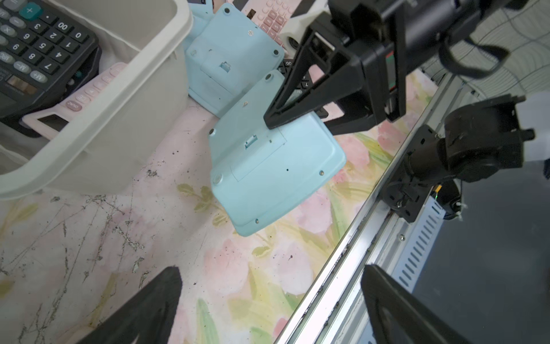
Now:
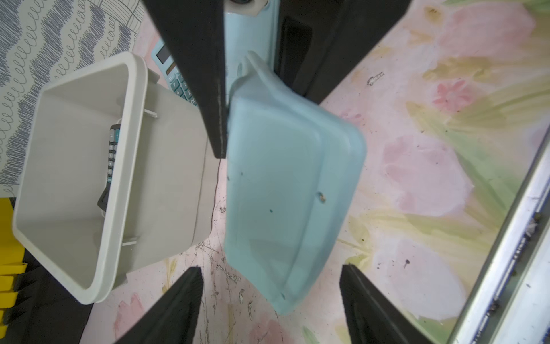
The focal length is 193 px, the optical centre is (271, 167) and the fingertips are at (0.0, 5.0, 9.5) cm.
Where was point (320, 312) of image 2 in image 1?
[220, 286]
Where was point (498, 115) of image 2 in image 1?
[349, 193]
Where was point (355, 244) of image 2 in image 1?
[265, 238]
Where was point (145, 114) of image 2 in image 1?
[172, 54]
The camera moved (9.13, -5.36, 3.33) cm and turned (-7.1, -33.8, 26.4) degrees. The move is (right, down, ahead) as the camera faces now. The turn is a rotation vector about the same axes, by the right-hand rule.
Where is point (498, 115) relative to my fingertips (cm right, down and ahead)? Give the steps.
Same point in image 1: (349, 193)
Lens distortion: small
Without the rotation = (349, 193) rotated by (7.1, 33.8, -26.4) degrees = (550, 78)
Parallax in x = 550 - 498 = 52 px
Pixels from centre = 550 - 271 = 279 px
Depth = (focal length * move right - pixels from centre * move ahead) / parallax = (193 * 9.13 - 279 * 3.33) / 52 = (1762.09 - 929.07) / 52 = 833.02 / 52 = 16.0 cm
Right of the camera ~ 18.9 cm
Down from the camera ~ -4.0 cm
From the fingertips = (right, down, depth) - fingertips = (18.9, -4.0, 16.0) - (0.0, 5.0, 9.5) = (18.9, -9.0, 6.5) cm
If I closed now, would that point be between the fingertips? no
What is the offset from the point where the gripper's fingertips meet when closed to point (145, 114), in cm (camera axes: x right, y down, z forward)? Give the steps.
Same point in image 1: (172, 54)
Lens distortion: small
Without the rotation = (172, 54) rotated by (7.1, 33.8, -26.4) degrees = (248, 70)
Parallax in x = 248 - 145 = 103 px
Pixels from centre = 248 - 271 = -23 px
Depth = (focal length * move right - pixels from centre * move ahead) / parallax = (193 * 9.13 - (-23) * 3.33) / 103 = (1762.09 - (-76.59)) / 103 = 1838.68 / 103 = 17.9 cm
Right of the camera ~ -11.7 cm
Down from the camera ~ -4.6 cm
From the fingertips = (right, down, depth) - fingertips = (-11.7, -4.6, 17.9) - (0.0, 5.0, 9.5) = (-11.7, -9.6, 8.4) cm
If I closed now, would that point be between the fingertips? no
